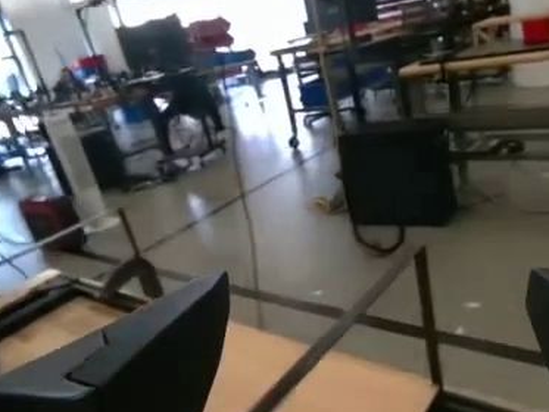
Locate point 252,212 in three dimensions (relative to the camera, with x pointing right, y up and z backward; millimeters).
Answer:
(-144, -48, -3493)

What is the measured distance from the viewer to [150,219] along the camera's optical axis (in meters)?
3.86

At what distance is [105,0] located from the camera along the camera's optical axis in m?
4.92

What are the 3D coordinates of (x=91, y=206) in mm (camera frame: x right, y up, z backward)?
(-1418, -6, -3997)

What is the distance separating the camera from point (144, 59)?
4.95 meters

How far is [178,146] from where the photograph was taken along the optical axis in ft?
17.71

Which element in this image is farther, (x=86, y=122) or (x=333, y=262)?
(x=86, y=122)

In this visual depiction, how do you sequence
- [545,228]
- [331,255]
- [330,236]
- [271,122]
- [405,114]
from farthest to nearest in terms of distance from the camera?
[271,122] → [405,114] → [330,236] → [331,255] → [545,228]

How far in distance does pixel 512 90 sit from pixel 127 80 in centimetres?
369.6

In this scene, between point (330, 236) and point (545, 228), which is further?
point (330, 236)

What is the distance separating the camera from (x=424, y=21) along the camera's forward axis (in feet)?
9.84

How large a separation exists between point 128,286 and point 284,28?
4.47 m

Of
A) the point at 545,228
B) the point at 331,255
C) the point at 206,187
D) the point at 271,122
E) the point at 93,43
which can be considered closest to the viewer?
the point at 545,228

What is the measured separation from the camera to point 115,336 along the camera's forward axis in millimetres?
76

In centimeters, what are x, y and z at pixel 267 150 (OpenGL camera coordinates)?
(-5.8, 57.3, -504.1)

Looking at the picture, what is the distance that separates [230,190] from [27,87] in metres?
2.46

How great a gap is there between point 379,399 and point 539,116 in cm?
236.6

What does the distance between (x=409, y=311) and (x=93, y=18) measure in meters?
4.45

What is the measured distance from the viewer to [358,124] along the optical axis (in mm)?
2726

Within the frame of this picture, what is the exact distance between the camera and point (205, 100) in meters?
5.17

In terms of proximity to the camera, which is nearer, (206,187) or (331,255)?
(331,255)

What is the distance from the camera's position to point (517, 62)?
7.004ft

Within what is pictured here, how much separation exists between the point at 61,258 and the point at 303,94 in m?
2.51
